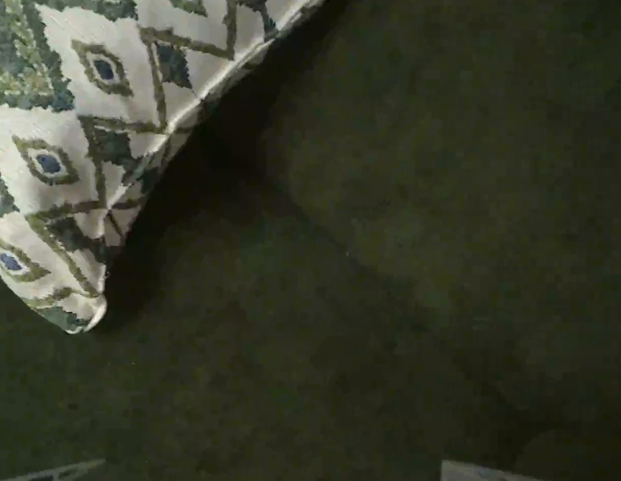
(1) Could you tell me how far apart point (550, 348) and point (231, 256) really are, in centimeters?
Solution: 32.5 cm
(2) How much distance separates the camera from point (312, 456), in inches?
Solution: 16.6 in
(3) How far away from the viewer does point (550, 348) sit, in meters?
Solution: 0.444 m
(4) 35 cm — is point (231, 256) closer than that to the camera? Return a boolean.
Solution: false
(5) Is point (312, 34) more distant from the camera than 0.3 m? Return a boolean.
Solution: true
